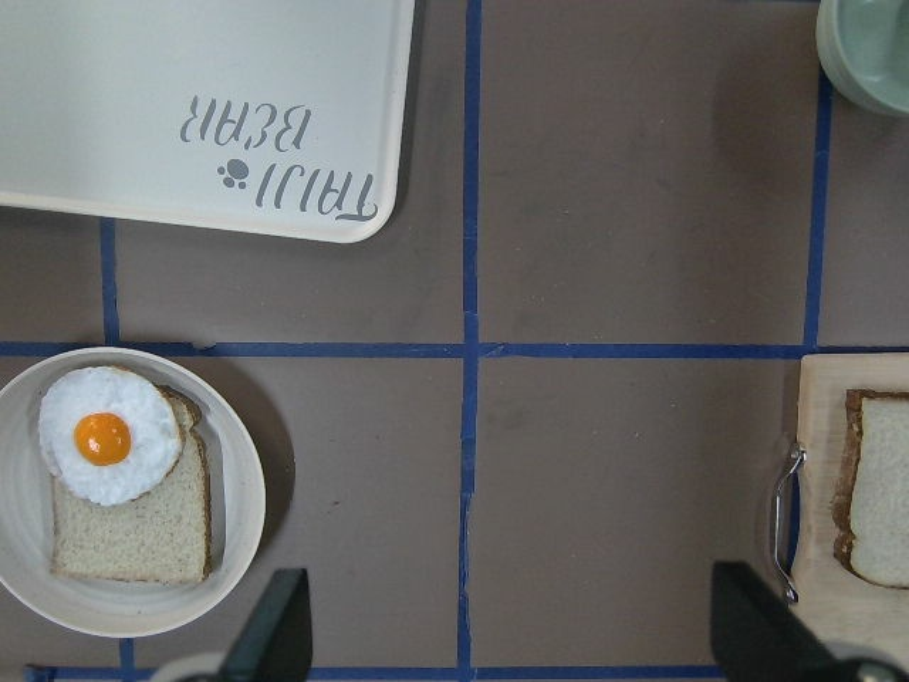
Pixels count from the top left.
fingertips to the fried egg at (x=108, y=432) (centimetres): 36
